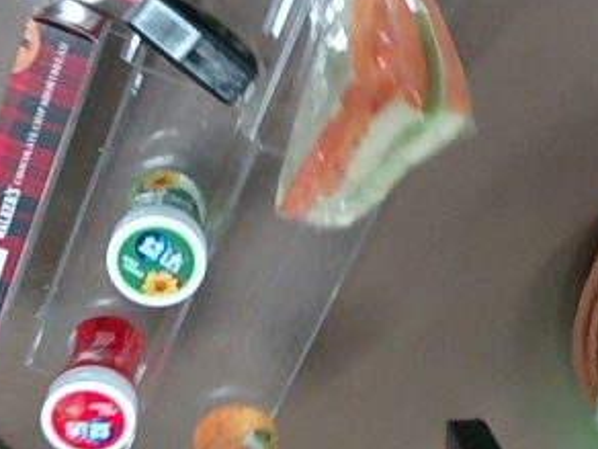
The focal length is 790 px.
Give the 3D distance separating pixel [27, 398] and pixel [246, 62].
39.1 centimeters

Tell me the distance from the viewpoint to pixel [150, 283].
44.0 centimeters

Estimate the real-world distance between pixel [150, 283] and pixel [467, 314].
31.2 centimeters

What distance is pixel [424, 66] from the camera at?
34.3 centimeters

